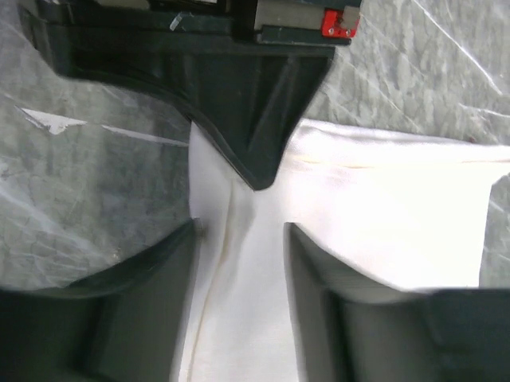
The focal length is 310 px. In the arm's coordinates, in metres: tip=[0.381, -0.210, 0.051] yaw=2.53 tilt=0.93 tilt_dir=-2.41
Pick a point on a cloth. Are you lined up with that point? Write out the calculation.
Cloth: pixel (394, 202)
Going straight down, the gripper lands at: (226, 223)
Error right in the picture ≈ 0.121 m
Error up in the picture ≈ 0.013 m
Picture right, in the arm's axes = (cos(yaw), sin(yaw)) = (cos(2.53), sin(2.53)) = (-0.819, 0.574)
Picture up, in the arm's axes = (-sin(yaw), cos(yaw)) = (-0.574, -0.819)
Move = error right × picture right + error up × picture up = 0.121 × (-0.819, 0.574) + 0.013 × (-0.574, -0.819) = (-0.107, 0.059) m
Goal = tip + move = (0.381, -0.210) + (-0.107, 0.059) = (0.274, -0.151) m
Distance to move = √((-0.107)² + 0.059²) = 0.122 m
Lined up (within 0.02 m)? 0.122 ≥ 0.02, so no
